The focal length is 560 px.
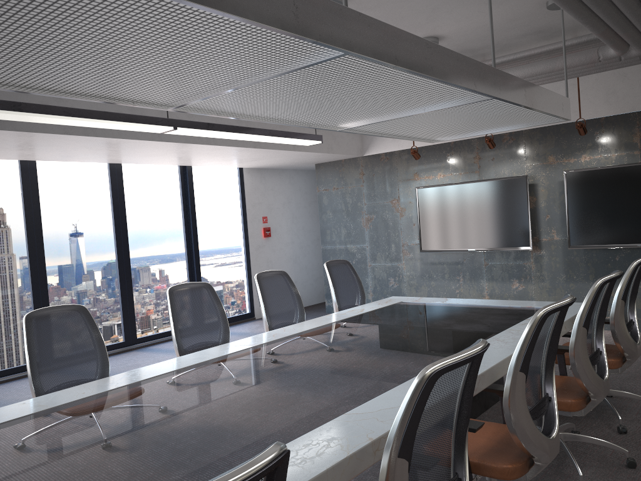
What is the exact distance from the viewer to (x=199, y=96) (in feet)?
10.1

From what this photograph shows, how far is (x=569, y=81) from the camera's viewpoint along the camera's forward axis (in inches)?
265

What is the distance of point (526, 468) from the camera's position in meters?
2.45

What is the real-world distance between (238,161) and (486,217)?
11.9 feet

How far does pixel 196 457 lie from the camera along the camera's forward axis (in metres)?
2.02

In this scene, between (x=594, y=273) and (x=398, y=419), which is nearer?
(x=398, y=419)

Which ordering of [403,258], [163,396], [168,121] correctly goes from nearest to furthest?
1. [163,396]
2. [168,121]
3. [403,258]

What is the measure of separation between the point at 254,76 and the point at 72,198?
5.24 metres

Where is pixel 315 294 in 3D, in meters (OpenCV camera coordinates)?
(-0.10, 1.02, 10.59)

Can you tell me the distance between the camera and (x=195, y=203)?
8.56 metres

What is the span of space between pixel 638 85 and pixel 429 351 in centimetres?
482

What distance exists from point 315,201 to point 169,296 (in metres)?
6.69

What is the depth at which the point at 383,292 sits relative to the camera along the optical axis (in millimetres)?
8704

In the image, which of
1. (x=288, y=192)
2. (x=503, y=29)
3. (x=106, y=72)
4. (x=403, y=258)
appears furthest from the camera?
(x=288, y=192)

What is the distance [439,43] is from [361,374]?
419cm

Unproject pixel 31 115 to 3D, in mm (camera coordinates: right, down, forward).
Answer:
(-2010, -869, 3863)

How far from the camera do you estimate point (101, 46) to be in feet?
7.11

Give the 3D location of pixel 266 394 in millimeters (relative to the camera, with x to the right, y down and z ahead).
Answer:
(-261, 752, 2705)

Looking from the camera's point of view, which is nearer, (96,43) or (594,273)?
(96,43)

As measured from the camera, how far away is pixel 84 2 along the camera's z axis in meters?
1.75

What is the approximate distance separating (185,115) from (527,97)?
3676mm

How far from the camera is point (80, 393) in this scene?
297cm

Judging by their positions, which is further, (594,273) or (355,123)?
(594,273)
